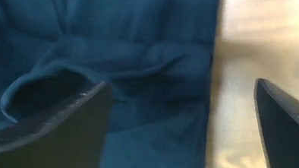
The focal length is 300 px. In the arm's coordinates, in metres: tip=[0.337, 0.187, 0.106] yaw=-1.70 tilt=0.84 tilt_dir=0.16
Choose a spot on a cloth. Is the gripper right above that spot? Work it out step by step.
Cloth: pixel (99, 16)
Where the gripper would land: (217, 66)
Error right in the picture ≈ -0.096 m
Error up in the picture ≈ 0.038 m
Picture right, in the arm's axes = (cos(yaw), sin(yaw)) = (cos(-1.70), sin(-1.70)) = (-0.129, -0.992)
Picture up, in the arm's axes = (-sin(yaw), cos(yaw)) = (0.992, -0.129)
Move = error right × picture right + error up × picture up = -0.096 × (-0.129, -0.992) + 0.038 × (0.992, -0.129) = (0.050, 0.090) m
New position = tip + move = (0.337, 0.187) + (0.050, 0.090) = (0.387, 0.277) m
Length of the move = √(0.050² + 0.090²) = 0.103 m
Lined up (within 0.02 m)? 0.103 ≥ 0.02, so no
